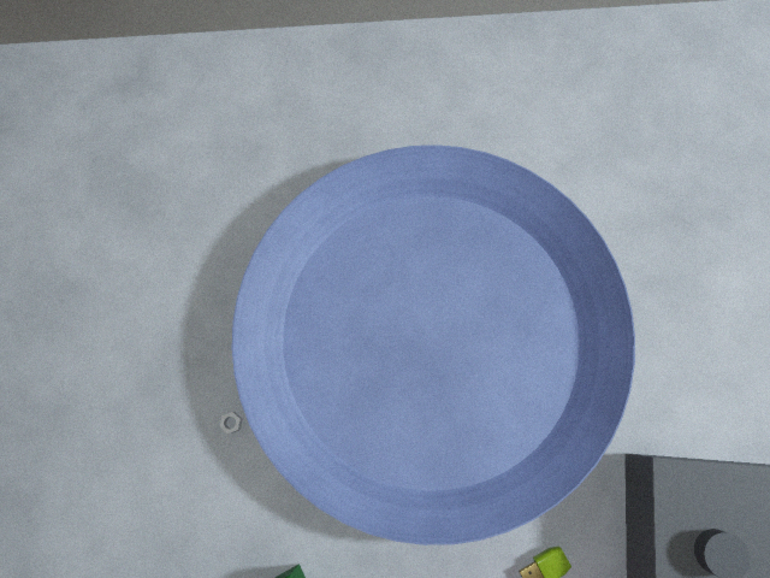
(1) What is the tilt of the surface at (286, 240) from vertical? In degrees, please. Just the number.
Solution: 49
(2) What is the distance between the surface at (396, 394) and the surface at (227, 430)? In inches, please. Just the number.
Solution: 4.6
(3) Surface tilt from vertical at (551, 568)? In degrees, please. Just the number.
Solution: 90
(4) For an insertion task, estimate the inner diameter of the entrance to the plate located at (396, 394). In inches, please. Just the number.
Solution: 10.3
